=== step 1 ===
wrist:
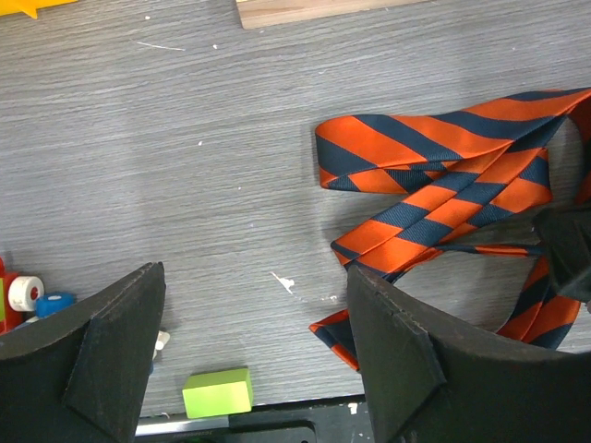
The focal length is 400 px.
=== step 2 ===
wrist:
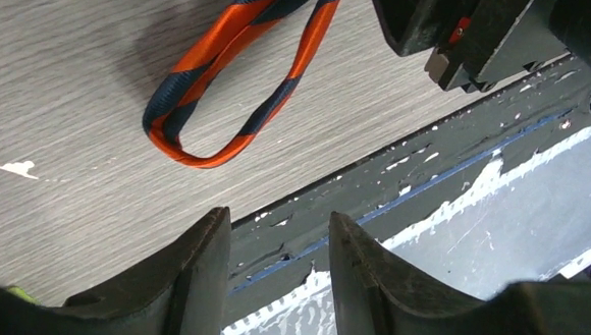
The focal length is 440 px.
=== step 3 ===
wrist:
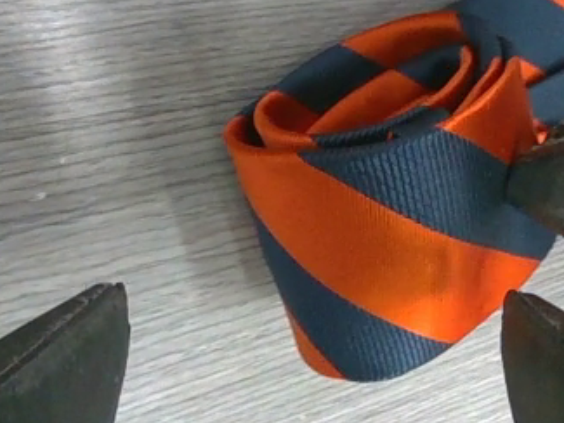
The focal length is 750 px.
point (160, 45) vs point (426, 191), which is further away Point (160, 45)
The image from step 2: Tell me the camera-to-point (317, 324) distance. 42.2 cm
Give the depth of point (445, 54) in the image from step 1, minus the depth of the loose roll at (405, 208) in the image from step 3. 15.4 cm
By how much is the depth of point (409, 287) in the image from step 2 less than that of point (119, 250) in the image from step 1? 23.0 cm
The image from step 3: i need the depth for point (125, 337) 15.3 cm
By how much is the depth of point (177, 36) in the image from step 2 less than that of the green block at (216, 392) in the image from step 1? 11.2 cm
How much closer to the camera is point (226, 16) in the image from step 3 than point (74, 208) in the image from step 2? 4.0 cm
